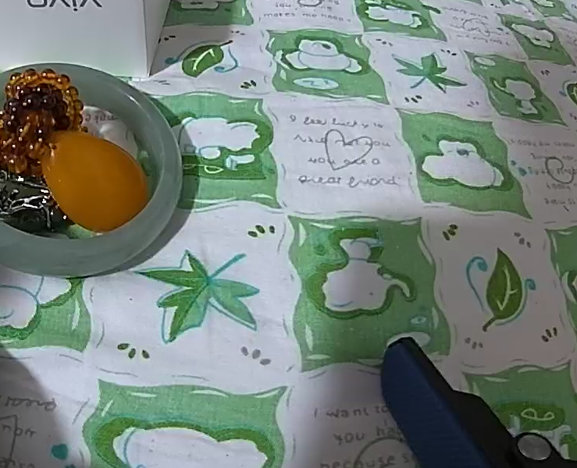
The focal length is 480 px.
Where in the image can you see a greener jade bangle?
[59,239]

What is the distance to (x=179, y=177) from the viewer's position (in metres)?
0.133

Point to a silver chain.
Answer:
(4, 193)

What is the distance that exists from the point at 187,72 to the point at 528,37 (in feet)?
0.642

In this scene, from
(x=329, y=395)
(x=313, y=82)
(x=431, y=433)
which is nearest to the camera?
(x=431, y=433)

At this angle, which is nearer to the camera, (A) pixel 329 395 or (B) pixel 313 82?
(A) pixel 329 395

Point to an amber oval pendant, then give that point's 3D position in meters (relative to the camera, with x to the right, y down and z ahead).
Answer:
(99, 174), at (-0.048, -0.015, 0.115)

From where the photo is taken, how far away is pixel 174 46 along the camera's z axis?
17.4cm

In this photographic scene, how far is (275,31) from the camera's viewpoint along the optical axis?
189 mm

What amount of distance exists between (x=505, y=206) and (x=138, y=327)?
0.413 ft

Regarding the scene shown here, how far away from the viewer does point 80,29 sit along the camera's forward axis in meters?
0.142

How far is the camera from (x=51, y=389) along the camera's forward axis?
9.9cm

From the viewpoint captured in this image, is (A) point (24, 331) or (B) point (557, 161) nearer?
(A) point (24, 331)

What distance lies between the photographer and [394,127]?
0.550ft

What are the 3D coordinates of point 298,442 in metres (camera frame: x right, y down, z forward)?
(0.004, 0.048, 0.105)

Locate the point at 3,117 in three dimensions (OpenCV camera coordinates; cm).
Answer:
(-7.4, -3.1, 10.7)

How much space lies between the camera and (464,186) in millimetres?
158

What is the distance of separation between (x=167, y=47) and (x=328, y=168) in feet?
0.268

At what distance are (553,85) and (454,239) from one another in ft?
0.433

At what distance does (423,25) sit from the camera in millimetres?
213
